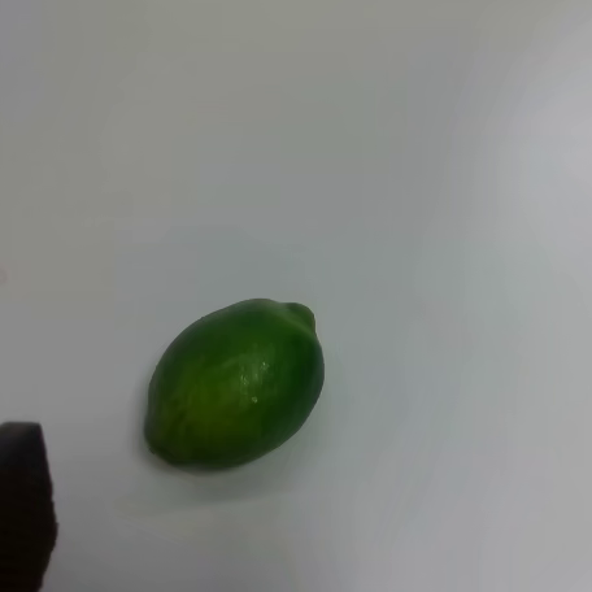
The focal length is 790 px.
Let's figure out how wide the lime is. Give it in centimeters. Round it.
8 cm
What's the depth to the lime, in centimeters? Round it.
33 cm
